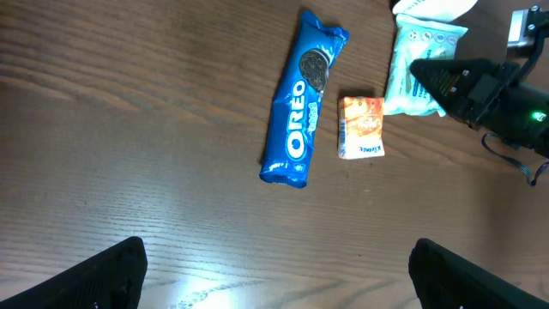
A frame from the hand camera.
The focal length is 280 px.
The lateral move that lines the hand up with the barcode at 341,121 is eight centimetres to the right.
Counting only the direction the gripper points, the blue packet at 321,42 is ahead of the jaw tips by twenty-six centimetres.
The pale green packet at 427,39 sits thirty-seven centimetres from the gripper's fingertips.
